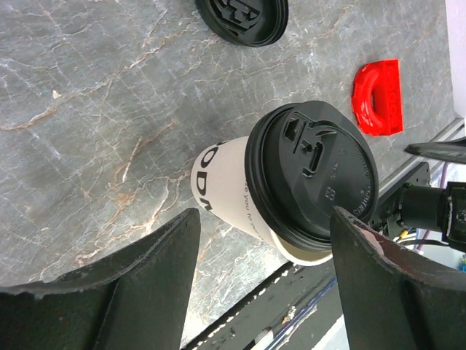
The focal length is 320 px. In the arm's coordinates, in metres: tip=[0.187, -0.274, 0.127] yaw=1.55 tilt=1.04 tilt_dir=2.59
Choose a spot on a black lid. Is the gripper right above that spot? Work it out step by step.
Black lid: at (248, 22)
Where the gripper would land: (162, 195)
Gap right in the image ≈ 0.073 m
Gap up in the image ≈ 0.146 m
Image right, in the arm's axes = (cos(yaw), sin(yaw)) = (cos(1.55), sin(1.55)) = (0.021, 1.000)
Image up, in the arm's axes = (-sin(yaw), cos(yaw)) = (-1.000, 0.021)
Move = gap right * image right + gap up * image up = 0.073 * (0.021, 1.000) + 0.146 * (-1.000, 0.021) = (-0.144, 0.076) m
New position = tip + move = (0.187, -0.274) + (-0.144, 0.076) = (0.043, -0.198) m
Length of the move = sqrt((-0.144)^2 + 0.076^2) = 0.163 m
Lined up (within 0.02 m)? 0.163 >= 0.02, so no
